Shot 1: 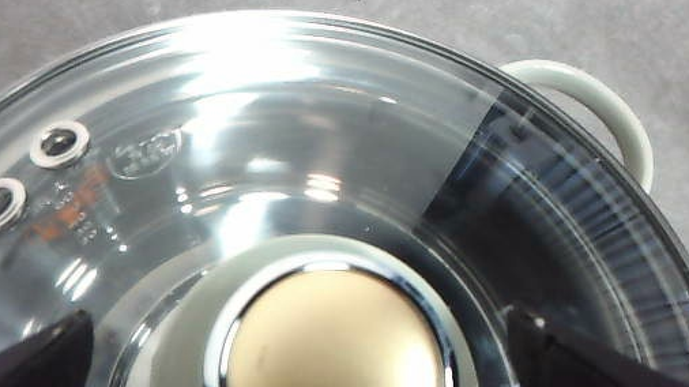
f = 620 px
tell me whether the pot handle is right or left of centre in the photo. Right
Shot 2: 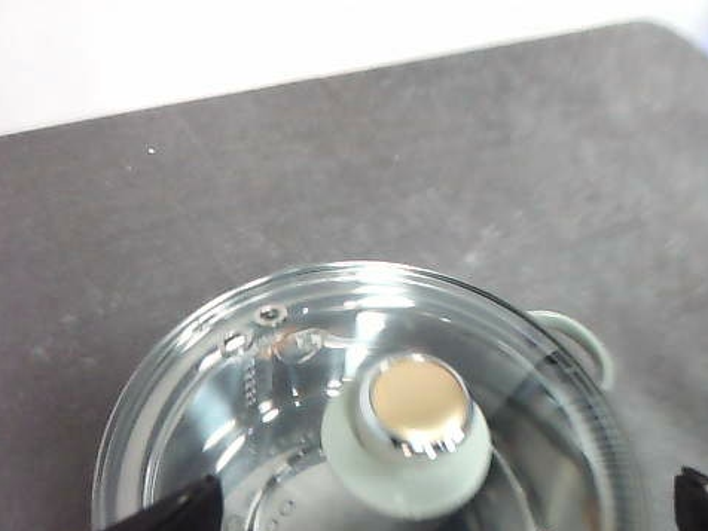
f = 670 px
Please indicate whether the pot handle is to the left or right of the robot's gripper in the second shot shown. Right
